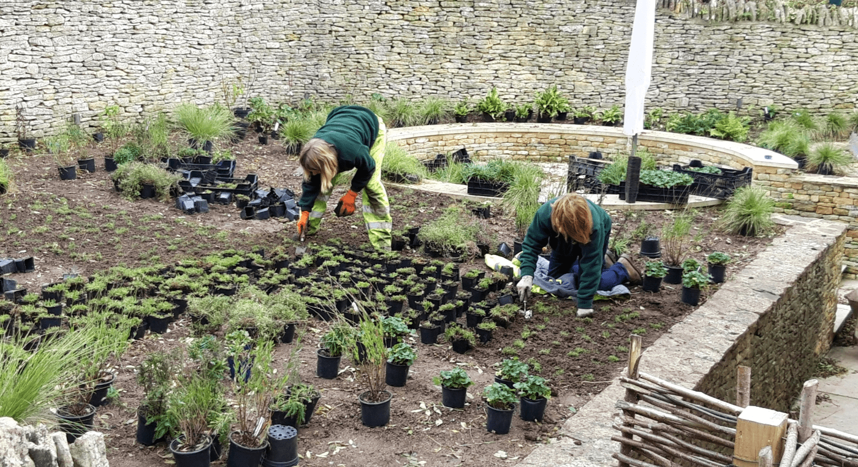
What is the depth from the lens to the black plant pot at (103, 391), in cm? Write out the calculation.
Opposite edges: (107, 372), (98, 406)
Real span across the view ~ 17.7 cm
Apparent span = sqrt((107 - 98)**2 + (406 - 372)**2) = 35 px
Focal length ~ 810 px
Depth = focal length * real span / apparent span = 810 * 17.7 / 35 = 409.6 cm
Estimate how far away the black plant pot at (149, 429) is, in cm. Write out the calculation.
Opposite edges: (140, 411), (140, 443)
Real span across the view ~ 15.1 cm
Apparent span = 443 - 411 = 32 px
Depth = focal length * real span / apparent span = 810 * 15.1 / 32 = 382.2 cm
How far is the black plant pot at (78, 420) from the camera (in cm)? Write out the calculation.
Opposite edges: (72, 403), (72, 442)
Real span across the view ~ 18.6 cm
Apparent span = 442 - 403 = 39 px
Depth = focal length * real span / apparent span = 810 * 18.6 / 39 = 386.3 cm
